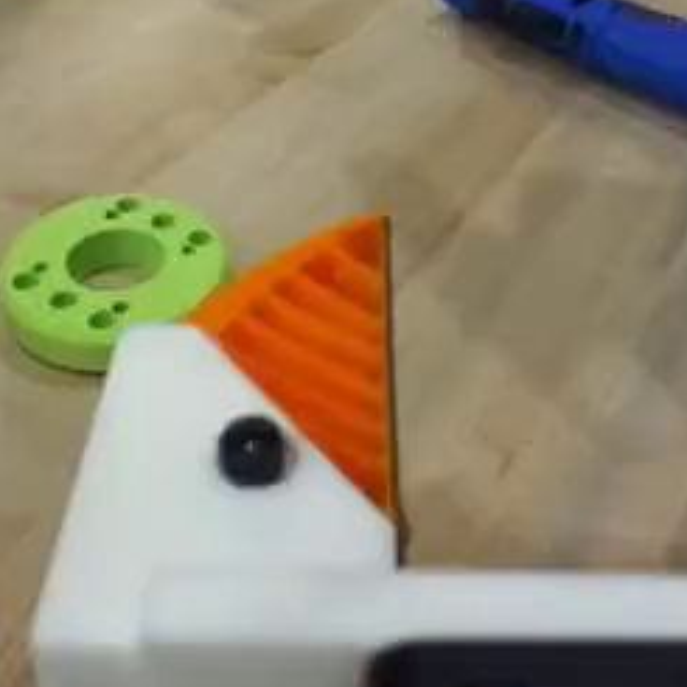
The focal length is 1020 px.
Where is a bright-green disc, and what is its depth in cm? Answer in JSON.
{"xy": [113, 262], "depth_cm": 42.1}
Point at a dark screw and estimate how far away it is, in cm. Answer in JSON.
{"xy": [250, 441], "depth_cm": 12.9}
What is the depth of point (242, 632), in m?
0.104
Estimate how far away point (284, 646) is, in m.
0.103
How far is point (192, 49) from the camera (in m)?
0.577
